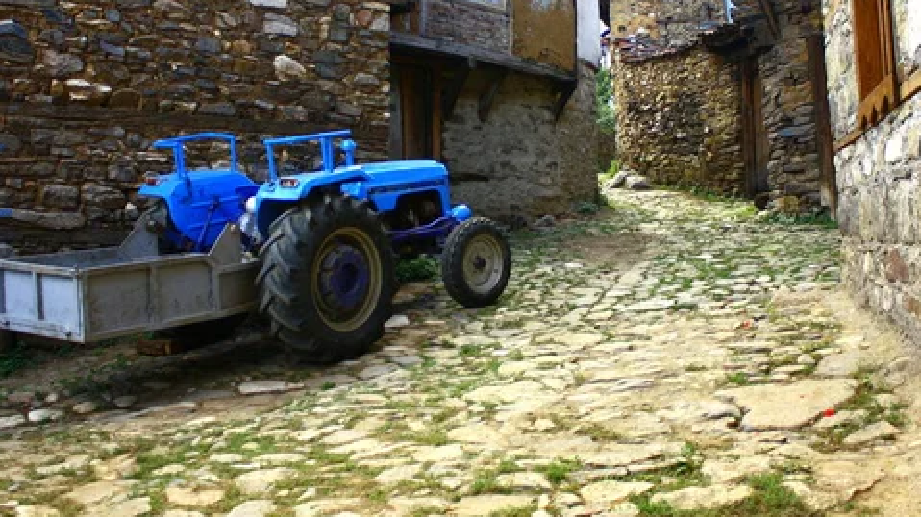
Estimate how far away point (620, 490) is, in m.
2.436
